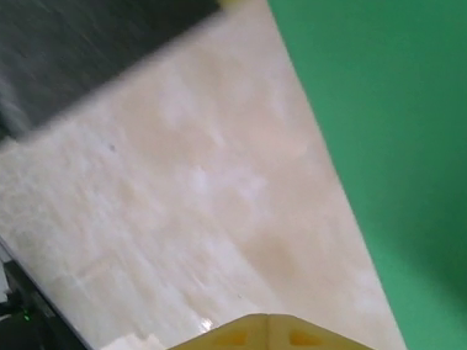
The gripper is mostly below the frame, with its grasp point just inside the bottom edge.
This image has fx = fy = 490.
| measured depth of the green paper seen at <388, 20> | 4 inches |
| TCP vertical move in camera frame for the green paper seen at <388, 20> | Up |
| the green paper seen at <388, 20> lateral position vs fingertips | 1 inch to the right |
